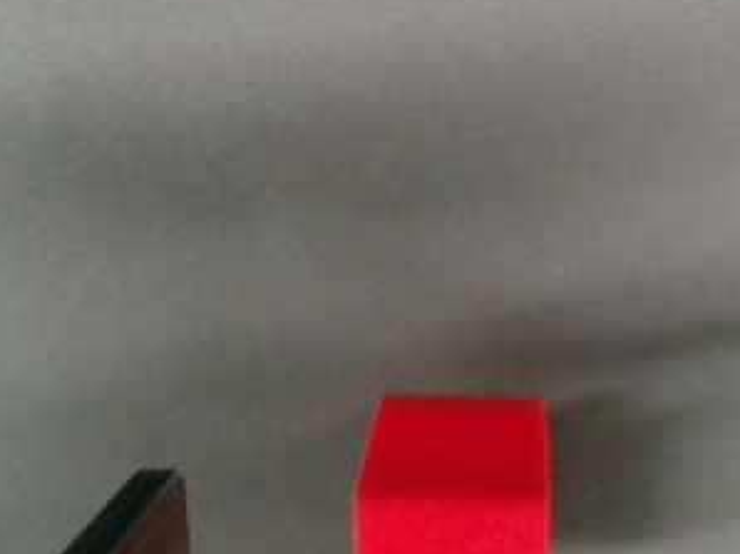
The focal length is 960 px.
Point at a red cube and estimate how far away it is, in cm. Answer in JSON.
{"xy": [450, 495], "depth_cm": 16.5}
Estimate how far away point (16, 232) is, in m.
0.188
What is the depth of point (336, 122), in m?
0.183
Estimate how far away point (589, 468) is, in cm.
20.4
